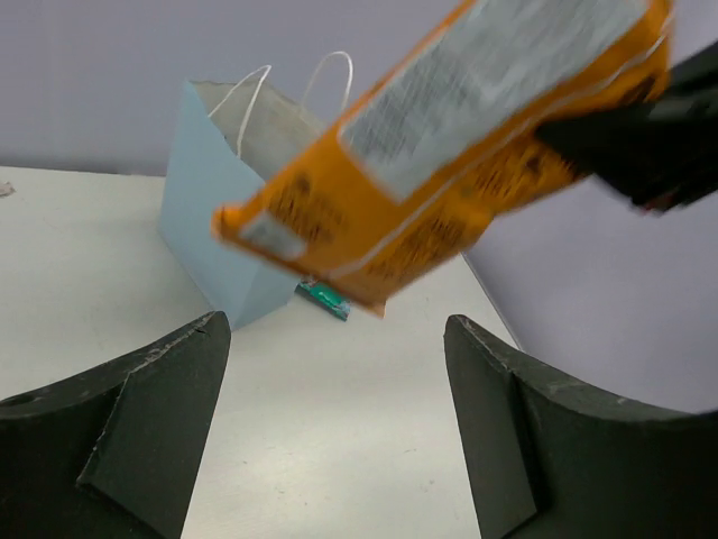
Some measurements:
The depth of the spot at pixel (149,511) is 9 cm.
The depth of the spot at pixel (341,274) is 33 cm.
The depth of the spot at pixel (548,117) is 25 cm.
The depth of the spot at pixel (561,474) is 7 cm.
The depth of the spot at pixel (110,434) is 8 cm.
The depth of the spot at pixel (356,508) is 56 cm.
